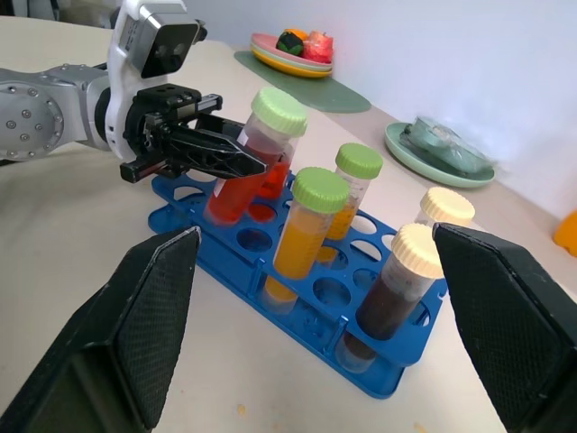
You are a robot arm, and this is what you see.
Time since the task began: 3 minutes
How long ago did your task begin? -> Your task began 3 minutes ago.
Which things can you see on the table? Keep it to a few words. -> Capped tubes, a rack, plates, placemats
I want to know how far the spot at pixel [354, 243] is from the blue rack near [226, 257]. -> 114 millimeters.
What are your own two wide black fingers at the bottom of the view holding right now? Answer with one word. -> Nothing
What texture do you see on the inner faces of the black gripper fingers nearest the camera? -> The inner faces have a fine, grid-like texture.
